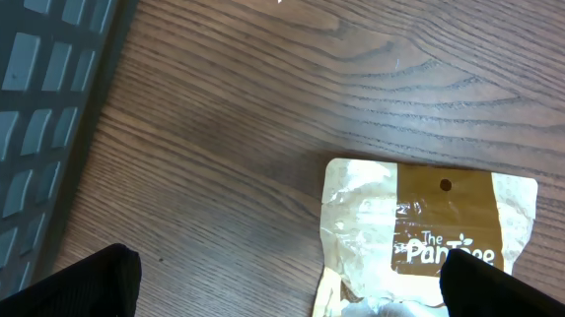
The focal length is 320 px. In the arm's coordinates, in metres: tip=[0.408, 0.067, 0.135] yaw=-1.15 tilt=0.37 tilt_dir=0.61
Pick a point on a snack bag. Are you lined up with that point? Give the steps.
Snack bag: pixel (406, 213)
Going straight down, the gripper lands at: (299, 178)
Error right in the picture: about 0.065 m
Error up in the picture: about -0.012 m
Picture right, in the arm's axes = (cos(yaw), sin(yaw)) = (cos(-1.15), sin(-1.15)) = (0.408, -0.913)
Picture up, in the arm's axes = (-sin(yaw), cos(yaw)) = (0.913, 0.408)
Move = error right * picture right + error up * picture up = 0.065 * (0.408, -0.913) + (-0.012) * (0.913, 0.408) = (0.016, -0.064) m
Target = tip + move = (0.408, 0.067) + (0.016, -0.064) = (0.424, 0.003) m
Length of the move = sqrt(0.016^2 + (-0.064)^2) = 0.066 m
Lined up (within 0.02 m)? 0.066 >= 0.02, so no
